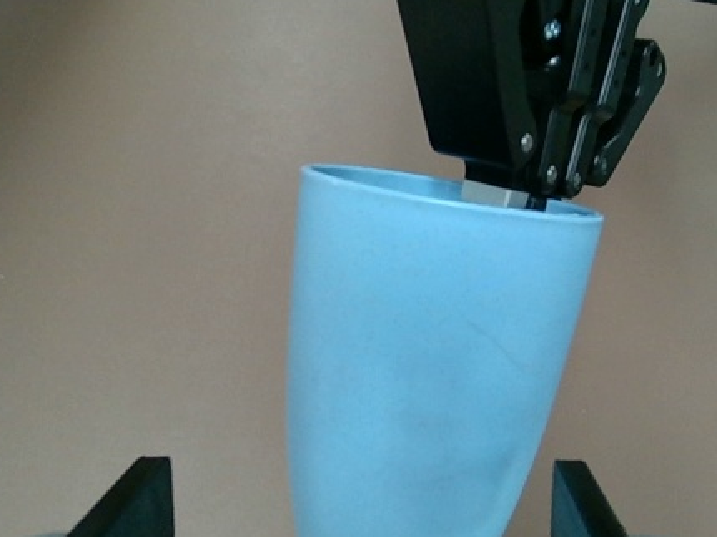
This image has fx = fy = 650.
Prompt: i need the depth for pixel (173, 469)
I need it in centimetres. Format: JSON
Response: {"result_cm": 47.9}

Prompt: How far away from the viewer does pixel (471, 338) sit (centimetres)? Format: JSON
Response: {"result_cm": 17.8}

Prompt: Do you think pixel (330, 522) or pixel (127, 521) is closer to the camera? Format: JSON
Response: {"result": "pixel (127, 521)"}

Prompt: Give the depth of pixel (265, 366) relative to the camera. I need it in centimetres. Format: JSON
Response: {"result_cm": 51.8}

Prompt: How far into the scene is pixel (298, 160), counting from the camera (centimetres)? Format: JSON
Response: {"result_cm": 60.2}

